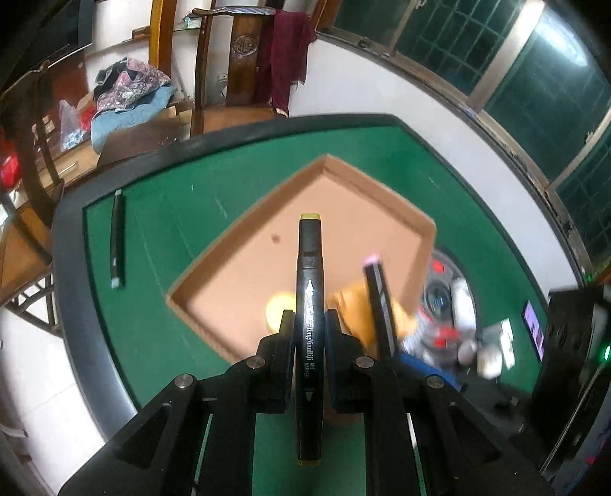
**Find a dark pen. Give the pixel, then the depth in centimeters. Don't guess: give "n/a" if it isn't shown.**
(117, 237), 22cm

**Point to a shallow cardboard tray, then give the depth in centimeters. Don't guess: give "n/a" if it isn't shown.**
(382, 187), 33cm

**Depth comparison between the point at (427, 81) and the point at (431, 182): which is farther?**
point at (427, 81)

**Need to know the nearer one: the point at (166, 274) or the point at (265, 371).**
point at (265, 371)

